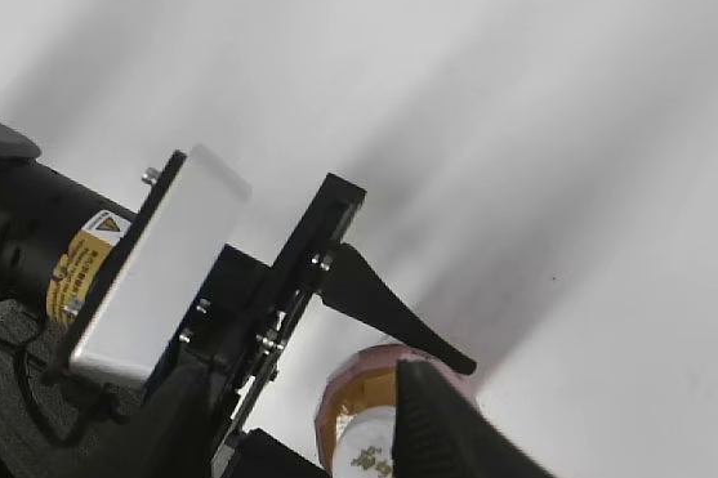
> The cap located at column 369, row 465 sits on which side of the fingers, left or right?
Right.
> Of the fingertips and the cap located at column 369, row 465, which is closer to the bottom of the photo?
The cap located at column 369, row 465.
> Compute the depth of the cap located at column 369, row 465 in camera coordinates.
17.7 centimetres.
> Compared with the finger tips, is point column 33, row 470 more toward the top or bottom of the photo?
Bottom.
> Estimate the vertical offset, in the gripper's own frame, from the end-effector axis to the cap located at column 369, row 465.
Down by 4.8 centimetres.
